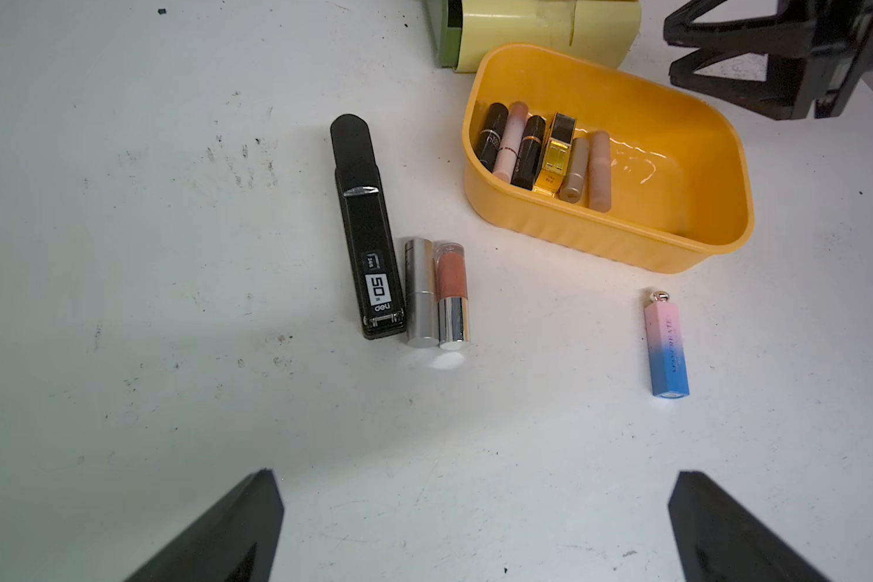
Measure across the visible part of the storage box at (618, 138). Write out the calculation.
Actual span ≈ 15.6 cm
Edges: (584, 251), (637, 77)
Apparent span = √((637 − 584)² + (251 − 77)²) = 182 px
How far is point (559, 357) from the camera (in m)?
0.303
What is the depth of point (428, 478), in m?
0.251
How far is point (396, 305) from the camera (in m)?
0.261
